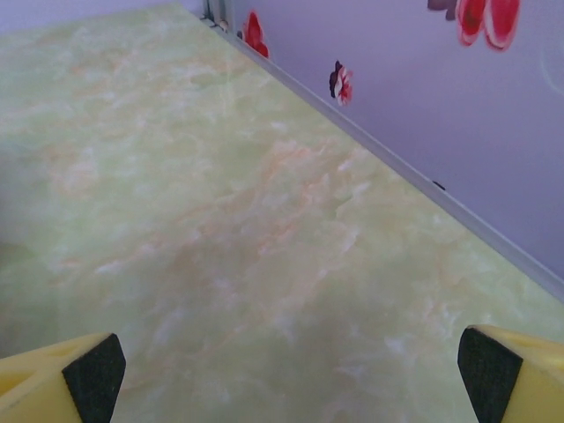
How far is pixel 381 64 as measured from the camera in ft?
1.062

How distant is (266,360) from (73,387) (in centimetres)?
11.0

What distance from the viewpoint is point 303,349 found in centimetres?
17.5

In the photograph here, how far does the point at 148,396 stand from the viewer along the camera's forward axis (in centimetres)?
15.8

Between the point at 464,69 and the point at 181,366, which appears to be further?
the point at 464,69

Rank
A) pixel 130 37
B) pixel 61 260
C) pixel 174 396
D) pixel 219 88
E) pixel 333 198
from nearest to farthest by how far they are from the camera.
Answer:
pixel 174 396, pixel 61 260, pixel 333 198, pixel 219 88, pixel 130 37

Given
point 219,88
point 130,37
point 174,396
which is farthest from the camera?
point 130,37

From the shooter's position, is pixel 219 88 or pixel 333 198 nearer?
pixel 333 198

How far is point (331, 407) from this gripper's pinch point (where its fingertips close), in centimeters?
8.8

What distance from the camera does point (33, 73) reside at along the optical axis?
0.330 meters

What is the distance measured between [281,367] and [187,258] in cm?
8.4

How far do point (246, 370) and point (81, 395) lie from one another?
0.331 feet

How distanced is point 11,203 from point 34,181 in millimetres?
22

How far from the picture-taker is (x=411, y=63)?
0.297 m

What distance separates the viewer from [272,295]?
0.194m

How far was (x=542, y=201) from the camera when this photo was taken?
0.255m

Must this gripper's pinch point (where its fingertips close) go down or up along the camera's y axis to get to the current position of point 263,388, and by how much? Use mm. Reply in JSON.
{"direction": "down", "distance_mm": 48}

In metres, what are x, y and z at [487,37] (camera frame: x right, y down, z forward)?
(0.144, -0.124, 0.240)

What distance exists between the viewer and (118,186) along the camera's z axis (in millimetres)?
241

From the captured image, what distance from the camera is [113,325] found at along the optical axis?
0.584 feet

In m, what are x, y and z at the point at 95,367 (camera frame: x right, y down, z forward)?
(-0.046, 0.038, 0.082)

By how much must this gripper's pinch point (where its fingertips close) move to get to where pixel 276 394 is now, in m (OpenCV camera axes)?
(-0.006, 0.050, 0.068)

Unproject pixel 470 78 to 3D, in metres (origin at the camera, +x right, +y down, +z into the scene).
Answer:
(0.143, -0.103, 0.262)

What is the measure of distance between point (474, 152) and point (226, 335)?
24.4cm

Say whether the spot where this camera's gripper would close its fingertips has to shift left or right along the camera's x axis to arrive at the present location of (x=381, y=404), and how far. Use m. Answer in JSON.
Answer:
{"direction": "right", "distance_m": 0.044}

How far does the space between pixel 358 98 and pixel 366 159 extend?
0.396 feet

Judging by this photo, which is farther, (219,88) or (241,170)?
(219,88)
